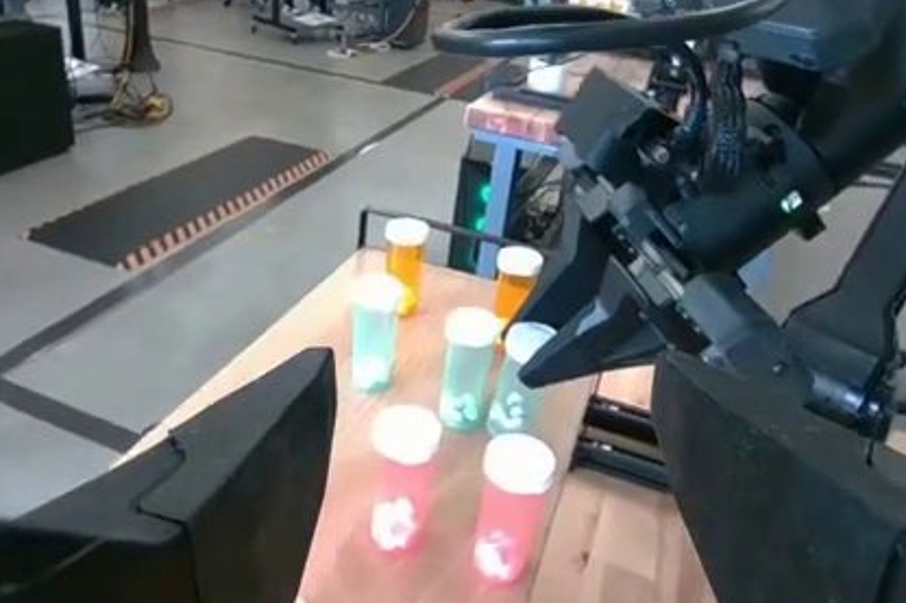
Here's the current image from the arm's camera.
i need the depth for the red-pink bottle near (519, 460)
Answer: Approx. 10.8 inches
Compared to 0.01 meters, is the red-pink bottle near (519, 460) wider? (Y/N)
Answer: Y
